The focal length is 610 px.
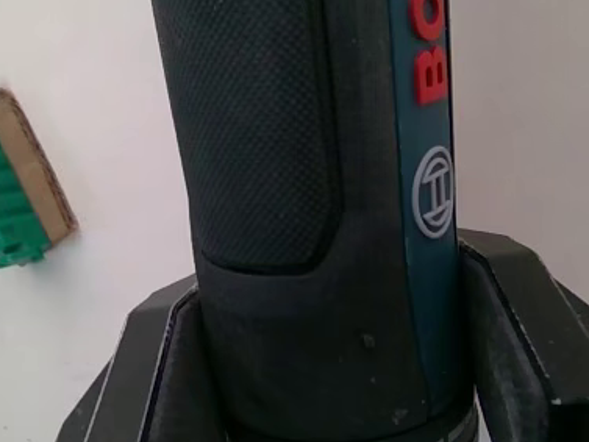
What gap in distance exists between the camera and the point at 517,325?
0.067 metres

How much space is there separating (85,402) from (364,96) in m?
0.045

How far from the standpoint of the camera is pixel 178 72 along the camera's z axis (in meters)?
0.071

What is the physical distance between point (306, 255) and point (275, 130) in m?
0.014

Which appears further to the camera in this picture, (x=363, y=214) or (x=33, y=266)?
(x=33, y=266)

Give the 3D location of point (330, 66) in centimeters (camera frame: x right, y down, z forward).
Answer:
(0.4, -1.6, 6.4)

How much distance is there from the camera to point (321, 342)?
0.072 metres

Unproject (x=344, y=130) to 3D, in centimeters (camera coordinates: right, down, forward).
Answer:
(0.5, -1.0, 6.5)

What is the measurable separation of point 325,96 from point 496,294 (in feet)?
0.102

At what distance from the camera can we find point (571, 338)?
0.213 ft

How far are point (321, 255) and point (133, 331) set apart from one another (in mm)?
26

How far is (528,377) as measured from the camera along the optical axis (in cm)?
6.3

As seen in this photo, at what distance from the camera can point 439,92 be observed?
71 mm

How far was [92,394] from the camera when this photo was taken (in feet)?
0.222

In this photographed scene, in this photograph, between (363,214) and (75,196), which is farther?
(75,196)

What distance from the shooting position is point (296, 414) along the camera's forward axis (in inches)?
2.98

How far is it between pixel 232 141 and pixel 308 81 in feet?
0.036

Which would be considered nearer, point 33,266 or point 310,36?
point 310,36

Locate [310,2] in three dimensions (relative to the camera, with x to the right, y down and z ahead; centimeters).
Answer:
(0.1, -2.2, 6.2)

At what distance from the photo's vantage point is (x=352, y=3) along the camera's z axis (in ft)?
0.206
